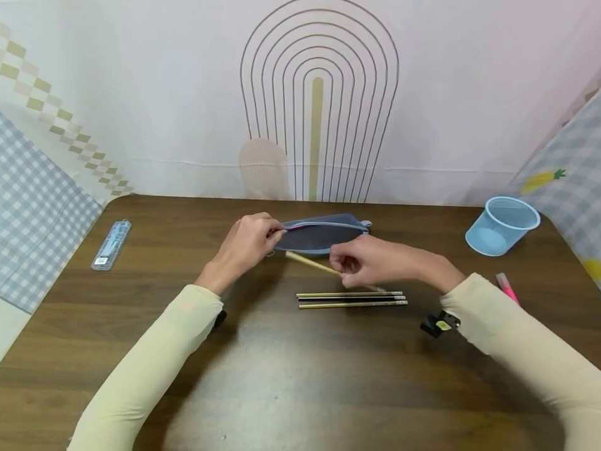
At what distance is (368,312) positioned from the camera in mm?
513

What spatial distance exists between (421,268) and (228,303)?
33.9cm

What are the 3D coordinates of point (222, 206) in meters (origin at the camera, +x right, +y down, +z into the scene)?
(-0.183, -0.049, 0.698)

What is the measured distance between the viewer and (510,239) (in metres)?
0.579

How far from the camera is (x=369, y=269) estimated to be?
39.8 centimetres

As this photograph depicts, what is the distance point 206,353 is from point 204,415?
0.092 meters

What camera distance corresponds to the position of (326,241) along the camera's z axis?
1.998 feet

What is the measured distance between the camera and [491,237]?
58.3 cm

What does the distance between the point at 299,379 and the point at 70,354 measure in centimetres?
35.9

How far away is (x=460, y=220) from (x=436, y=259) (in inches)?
14.12

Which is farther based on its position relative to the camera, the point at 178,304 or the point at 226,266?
the point at 226,266

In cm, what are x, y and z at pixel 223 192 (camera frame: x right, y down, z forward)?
(-18.0, -8.5, 69.4)

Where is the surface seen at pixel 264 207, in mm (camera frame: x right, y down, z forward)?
(-84, -45, 692)

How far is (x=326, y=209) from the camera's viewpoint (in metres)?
0.681

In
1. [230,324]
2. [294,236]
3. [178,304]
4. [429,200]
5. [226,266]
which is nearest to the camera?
[178,304]

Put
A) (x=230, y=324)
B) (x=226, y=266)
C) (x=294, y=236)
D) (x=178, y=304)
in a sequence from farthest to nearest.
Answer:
(x=294, y=236), (x=230, y=324), (x=226, y=266), (x=178, y=304)

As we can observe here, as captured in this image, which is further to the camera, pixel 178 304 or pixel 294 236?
pixel 294 236

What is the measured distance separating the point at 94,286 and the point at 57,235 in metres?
0.128

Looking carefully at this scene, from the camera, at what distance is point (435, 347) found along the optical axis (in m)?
0.475

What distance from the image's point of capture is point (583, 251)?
1.946 ft

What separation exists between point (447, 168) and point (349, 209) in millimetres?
219

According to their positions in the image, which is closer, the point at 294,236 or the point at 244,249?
the point at 244,249

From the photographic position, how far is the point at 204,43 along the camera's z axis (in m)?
0.418
